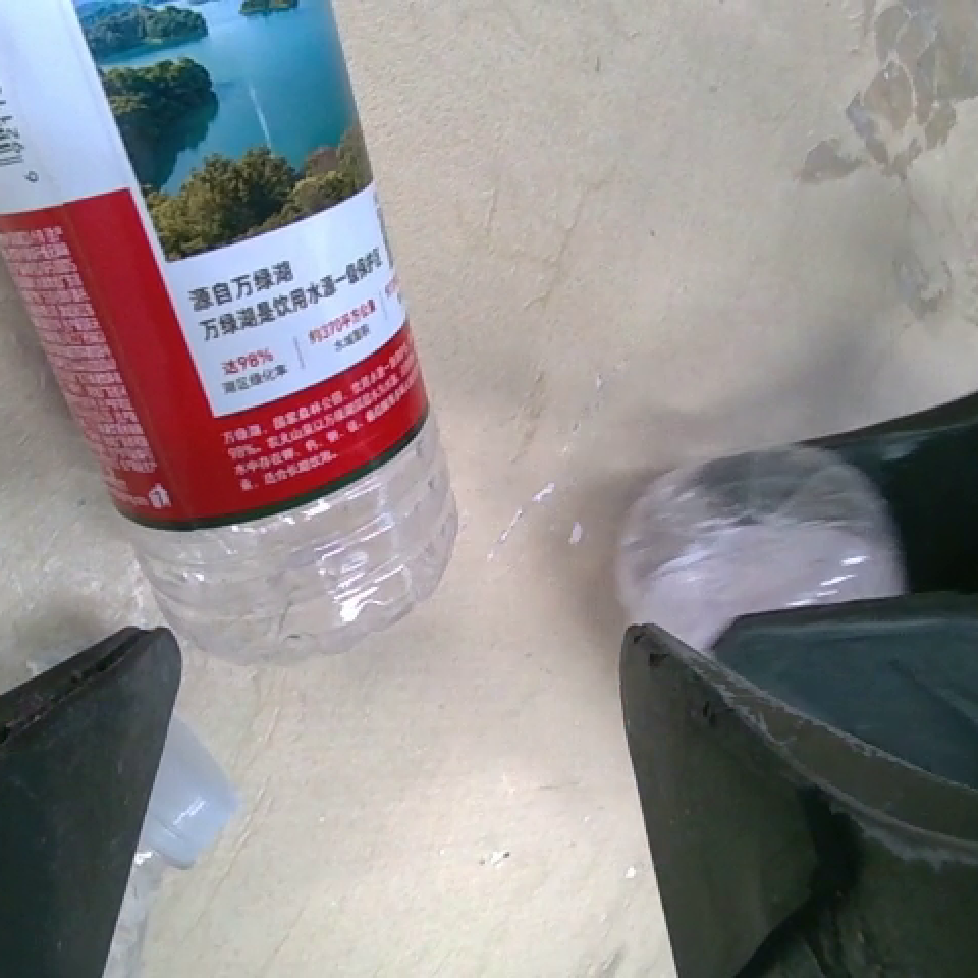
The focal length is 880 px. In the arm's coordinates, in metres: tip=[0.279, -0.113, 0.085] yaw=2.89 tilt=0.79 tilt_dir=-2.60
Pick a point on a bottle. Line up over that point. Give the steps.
Bottle: at (153, 123)
Where the gripper would land: (355, 612)
Offset right in the picture ≈ -0.031 m
Offset up in the picture ≈ 0.080 m
Picture right, in the arm's axes = (cos(yaw), sin(yaw)) = (cos(2.89), sin(2.89)) = (-0.969, 0.249)
Picture up, in the arm's axes = (-sin(yaw), cos(yaw)) = (-0.249, -0.969)
Move = offset right × picture right + offset up × picture up = -0.031 × (-0.969, 0.249) + 0.080 × (-0.249, -0.969) = (0.010, -0.085) m
Goal = tip + move = (0.279, -0.113) + (0.010, -0.085) = (0.289, -0.198) m
Distance to move = √(0.010² + (-0.085)²) = 0.086 m
Lined up before moving (within 0.02 m)? 0.086 ≥ 0.02, so no
